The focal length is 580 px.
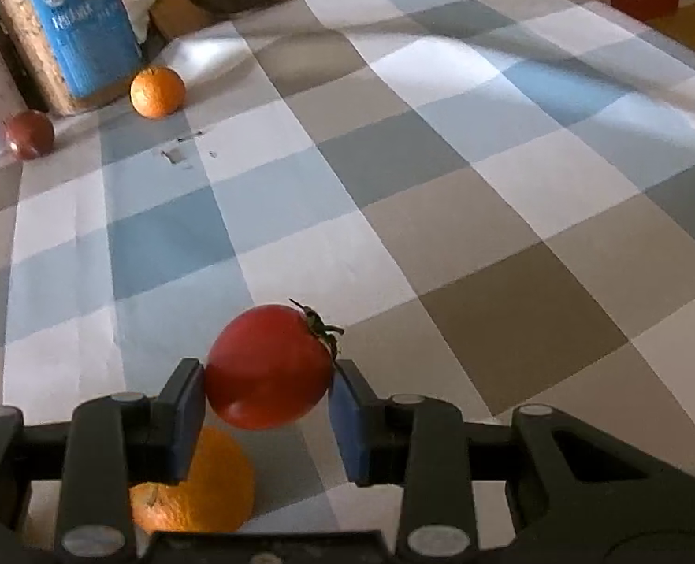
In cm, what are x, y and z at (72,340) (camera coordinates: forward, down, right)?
(25.1, 2.9, -12.6)

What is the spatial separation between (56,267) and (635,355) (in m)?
0.280

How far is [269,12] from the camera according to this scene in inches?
16.92

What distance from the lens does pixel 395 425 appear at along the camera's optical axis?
3.84 inches

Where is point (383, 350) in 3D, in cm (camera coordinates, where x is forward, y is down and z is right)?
(22.6, 2.6, 1.4)

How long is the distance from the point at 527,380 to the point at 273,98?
0.249 m

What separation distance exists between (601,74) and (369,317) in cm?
22.4

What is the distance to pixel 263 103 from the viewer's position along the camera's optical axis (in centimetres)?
36.3

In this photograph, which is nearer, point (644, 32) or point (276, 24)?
point (644, 32)

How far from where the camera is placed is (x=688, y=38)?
1663 millimetres

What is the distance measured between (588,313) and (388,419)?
0.151m

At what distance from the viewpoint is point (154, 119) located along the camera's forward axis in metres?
0.375

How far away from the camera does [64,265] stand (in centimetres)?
28.8

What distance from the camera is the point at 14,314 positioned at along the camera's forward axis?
268 millimetres

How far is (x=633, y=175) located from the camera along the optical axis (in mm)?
267

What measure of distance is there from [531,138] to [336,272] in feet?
0.434

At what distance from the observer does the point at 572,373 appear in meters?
0.205

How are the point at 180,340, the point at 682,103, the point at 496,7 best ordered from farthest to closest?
the point at 496,7 > the point at 682,103 > the point at 180,340

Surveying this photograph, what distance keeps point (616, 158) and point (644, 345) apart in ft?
0.375

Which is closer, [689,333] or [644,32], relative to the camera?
[689,333]

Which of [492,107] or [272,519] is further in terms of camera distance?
[492,107]

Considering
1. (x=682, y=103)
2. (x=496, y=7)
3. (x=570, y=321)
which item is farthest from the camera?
(x=496, y=7)

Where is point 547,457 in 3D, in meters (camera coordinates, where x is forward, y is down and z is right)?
(0.077, 0.025, 0.028)
